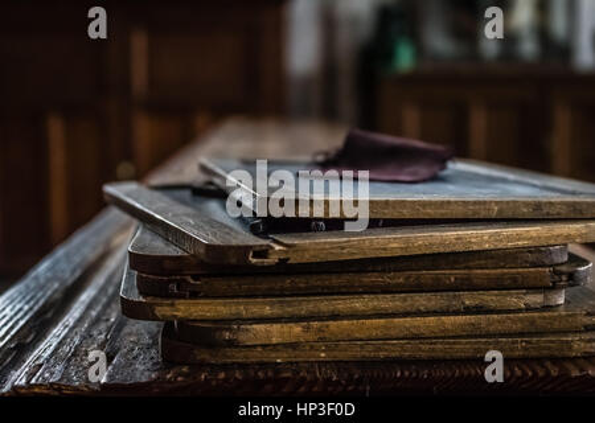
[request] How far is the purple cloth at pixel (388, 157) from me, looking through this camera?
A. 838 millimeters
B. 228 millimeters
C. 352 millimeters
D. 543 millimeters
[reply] A. 838 millimeters
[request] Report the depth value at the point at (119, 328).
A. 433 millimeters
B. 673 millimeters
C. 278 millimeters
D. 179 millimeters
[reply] B. 673 millimeters
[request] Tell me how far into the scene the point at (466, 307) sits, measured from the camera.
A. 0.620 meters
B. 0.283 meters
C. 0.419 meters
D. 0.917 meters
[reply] A. 0.620 meters
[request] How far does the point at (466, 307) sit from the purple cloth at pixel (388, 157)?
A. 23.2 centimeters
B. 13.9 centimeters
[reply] A. 23.2 centimeters
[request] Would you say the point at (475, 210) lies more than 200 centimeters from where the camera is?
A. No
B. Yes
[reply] A. No
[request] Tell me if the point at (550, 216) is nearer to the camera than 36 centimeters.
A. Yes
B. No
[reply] B. No
